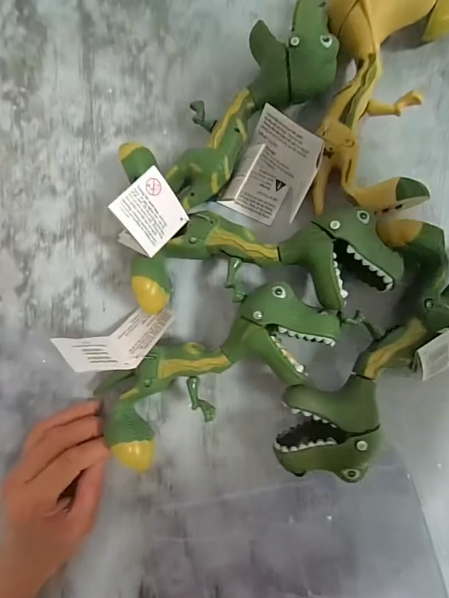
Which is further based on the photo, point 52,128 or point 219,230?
point 52,128

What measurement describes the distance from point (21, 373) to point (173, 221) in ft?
0.682

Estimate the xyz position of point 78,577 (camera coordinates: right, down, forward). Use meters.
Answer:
(-0.129, 0.246, 0.294)

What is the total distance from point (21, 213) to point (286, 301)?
27.3 cm

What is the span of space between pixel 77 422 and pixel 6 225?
20.5 cm

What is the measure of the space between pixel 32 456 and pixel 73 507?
5.2cm

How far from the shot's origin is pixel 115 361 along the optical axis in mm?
257

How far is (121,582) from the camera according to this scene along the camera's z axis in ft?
0.951

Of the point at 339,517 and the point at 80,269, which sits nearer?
the point at 339,517

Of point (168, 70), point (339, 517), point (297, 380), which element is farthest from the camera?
point (168, 70)

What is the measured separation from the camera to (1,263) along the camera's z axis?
1.071 ft

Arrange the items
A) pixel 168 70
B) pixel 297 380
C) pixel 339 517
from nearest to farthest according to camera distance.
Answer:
pixel 297 380 → pixel 339 517 → pixel 168 70

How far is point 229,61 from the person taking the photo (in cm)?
29.8

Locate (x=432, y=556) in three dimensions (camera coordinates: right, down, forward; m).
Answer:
(0.155, 0.192, 0.249)

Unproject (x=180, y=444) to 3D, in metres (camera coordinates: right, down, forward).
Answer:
(-0.038, 0.126, 0.288)

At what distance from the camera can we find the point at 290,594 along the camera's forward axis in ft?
0.873

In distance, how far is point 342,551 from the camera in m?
0.258

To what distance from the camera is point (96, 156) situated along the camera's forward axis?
315 mm

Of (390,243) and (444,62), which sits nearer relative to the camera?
(390,243)

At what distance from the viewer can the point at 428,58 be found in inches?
10.65

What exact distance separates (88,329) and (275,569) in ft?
0.835

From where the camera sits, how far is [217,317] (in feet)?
0.943

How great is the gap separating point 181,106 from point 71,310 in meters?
0.213
